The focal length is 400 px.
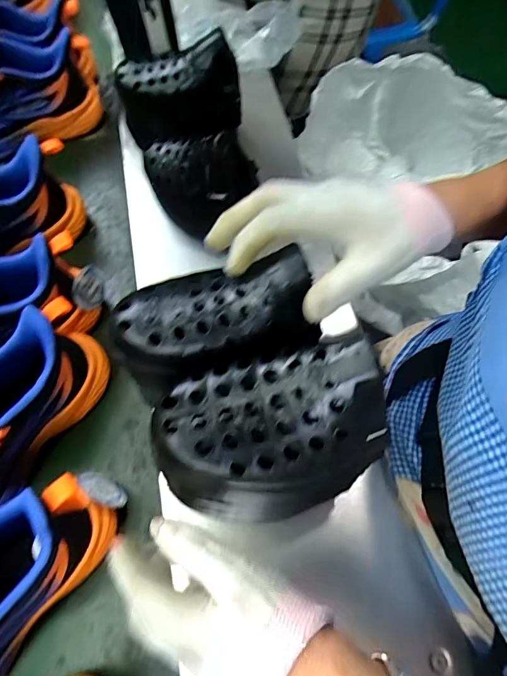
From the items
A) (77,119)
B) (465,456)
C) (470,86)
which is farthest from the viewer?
(470,86)

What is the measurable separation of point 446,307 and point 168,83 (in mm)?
560

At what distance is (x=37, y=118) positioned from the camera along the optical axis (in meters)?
0.599

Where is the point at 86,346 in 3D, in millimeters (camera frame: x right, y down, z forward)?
(-178, 9, 432)

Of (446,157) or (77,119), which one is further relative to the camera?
(446,157)

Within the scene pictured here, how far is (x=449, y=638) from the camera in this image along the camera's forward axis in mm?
332

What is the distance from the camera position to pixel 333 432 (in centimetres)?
23.9

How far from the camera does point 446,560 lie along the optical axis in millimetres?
328

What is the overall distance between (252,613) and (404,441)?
0.682ft

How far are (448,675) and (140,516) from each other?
29.0 centimetres

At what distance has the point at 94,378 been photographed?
0.423m

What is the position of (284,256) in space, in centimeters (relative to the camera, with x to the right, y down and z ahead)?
(2.0, -5.4, 26.8)

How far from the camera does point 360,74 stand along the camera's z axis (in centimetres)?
83.5

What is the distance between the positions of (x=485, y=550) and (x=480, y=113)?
0.844 m

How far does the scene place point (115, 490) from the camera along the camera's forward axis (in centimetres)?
37.9

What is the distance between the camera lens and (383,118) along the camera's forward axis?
2.918 feet

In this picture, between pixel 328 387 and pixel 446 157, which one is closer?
pixel 328 387

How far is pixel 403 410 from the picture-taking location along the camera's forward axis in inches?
14.68

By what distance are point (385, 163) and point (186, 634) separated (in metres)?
0.944

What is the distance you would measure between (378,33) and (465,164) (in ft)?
1.149

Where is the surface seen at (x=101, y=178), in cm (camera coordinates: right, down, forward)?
(-22.5, -23.7, 60.2)

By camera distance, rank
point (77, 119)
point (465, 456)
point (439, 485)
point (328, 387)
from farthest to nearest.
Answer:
point (77, 119) → point (439, 485) → point (465, 456) → point (328, 387)

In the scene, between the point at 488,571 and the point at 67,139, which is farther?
the point at 67,139
